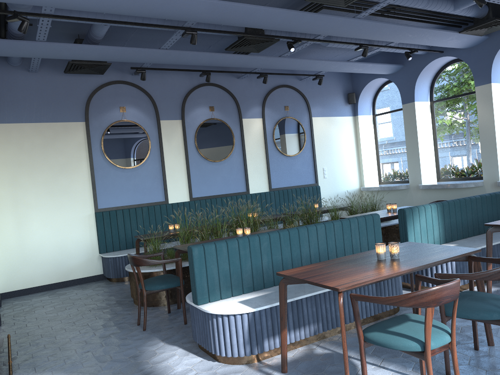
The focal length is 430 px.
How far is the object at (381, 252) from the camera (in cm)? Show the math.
Edge pixels: (380, 242), (381, 259)
True span: about 13.3 cm
Span in pixels = sqrt((381 - 380)^2 + (259 - 242)^2) = 17 px
Depth = focal length * true span / span in pixels = 430 * 13.3 / 17 = 336.4 cm
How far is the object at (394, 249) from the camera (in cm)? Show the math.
Edge pixels: (393, 241), (394, 258)
True span: about 12.9 cm
Span in pixels = sqrt((394 - 393)^2 + (258 - 241)^2) = 17 px
Depth = focal length * true span / span in pixels = 430 * 12.9 / 17 = 326.3 cm
